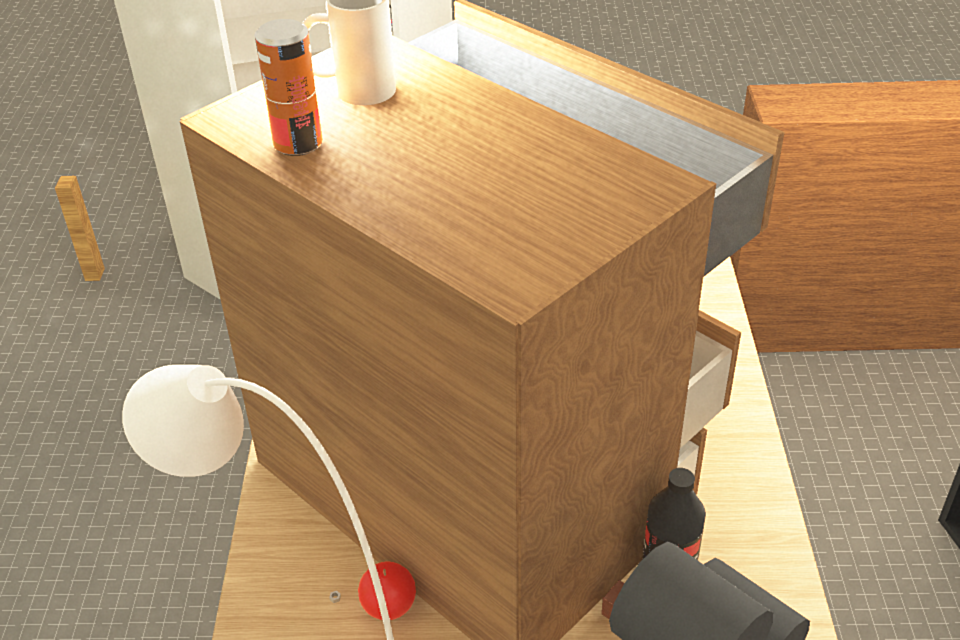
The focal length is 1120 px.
### What's the depth of the can at pixel (289,86) in this frame? Answer in a sentence.
Along the camera's viewing axis, the can at pixel (289,86) is 1.13 m out.

### What's the depth of the mug at pixel (359,50) in this frame? Answer in a sentence.
Along the camera's viewing axis, the mug at pixel (359,50) is 1.22 m out.

### What's the depth of point (387,539) in this frame? Answer in a sentence.
Along the camera's viewing axis, point (387,539) is 1.42 m out.

### What's the depth of point (617,616) in this frame? Answer in a sentence.
Along the camera's viewing axis, point (617,616) is 1.08 m out.

### What's the depth of point (597,486) in this frame? Answer in a sentence.
Along the camera's viewing axis, point (597,486) is 1.26 m out.

### What's the depth of point (530,637) in this frame? Answer in a sentence.
Along the camera's viewing axis, point (530,637) is 1.31 m out.

